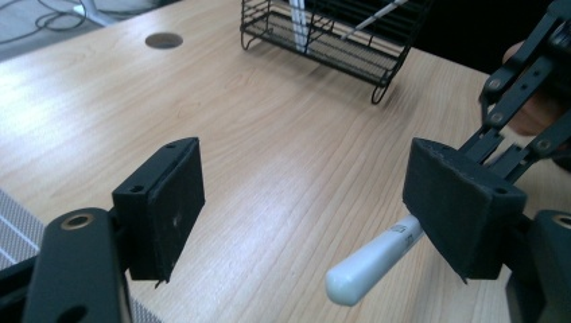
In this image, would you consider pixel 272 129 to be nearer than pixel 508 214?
No

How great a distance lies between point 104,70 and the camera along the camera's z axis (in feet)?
1.103

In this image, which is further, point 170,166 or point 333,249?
point 333,249

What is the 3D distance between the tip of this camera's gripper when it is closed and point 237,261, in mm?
122

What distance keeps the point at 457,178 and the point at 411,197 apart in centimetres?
2.8

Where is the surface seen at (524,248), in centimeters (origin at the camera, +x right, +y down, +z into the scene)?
(5.3, 1.9, 6.5)

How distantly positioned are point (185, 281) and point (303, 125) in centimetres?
18.7

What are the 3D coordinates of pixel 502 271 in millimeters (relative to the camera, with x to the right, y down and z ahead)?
(167, 84, 222)

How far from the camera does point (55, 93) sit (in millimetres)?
300

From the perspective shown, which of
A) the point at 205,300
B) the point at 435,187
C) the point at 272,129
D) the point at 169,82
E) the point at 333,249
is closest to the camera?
the point at 435,187

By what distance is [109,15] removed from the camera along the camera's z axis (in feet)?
5.729

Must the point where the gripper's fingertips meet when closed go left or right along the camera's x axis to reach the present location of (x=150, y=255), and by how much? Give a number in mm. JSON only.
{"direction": "left", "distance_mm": 44}

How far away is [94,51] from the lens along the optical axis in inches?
14.23

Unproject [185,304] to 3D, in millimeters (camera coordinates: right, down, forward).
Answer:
(-62, 89, 181)

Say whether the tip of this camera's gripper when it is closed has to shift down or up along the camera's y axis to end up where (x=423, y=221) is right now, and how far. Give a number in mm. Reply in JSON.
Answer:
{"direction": "down", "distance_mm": 18}

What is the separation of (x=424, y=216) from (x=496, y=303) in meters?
0.170

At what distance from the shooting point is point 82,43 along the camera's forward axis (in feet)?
1.216

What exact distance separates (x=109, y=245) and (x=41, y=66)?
1.249 feet

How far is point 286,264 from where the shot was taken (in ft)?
0.675

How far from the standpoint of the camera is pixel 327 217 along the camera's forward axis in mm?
236

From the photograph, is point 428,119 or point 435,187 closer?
point 435,187

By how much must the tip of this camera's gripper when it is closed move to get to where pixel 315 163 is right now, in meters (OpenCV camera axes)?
(0.019, 0.000, 0.164)

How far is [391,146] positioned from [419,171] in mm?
217

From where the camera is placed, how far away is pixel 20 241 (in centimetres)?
19.5

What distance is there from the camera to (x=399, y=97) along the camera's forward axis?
1.210ft

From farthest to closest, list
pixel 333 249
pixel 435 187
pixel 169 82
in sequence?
1. pixel 169 82
2. pixel 333 249
3. pixel 435 187

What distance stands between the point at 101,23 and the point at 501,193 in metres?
2.069
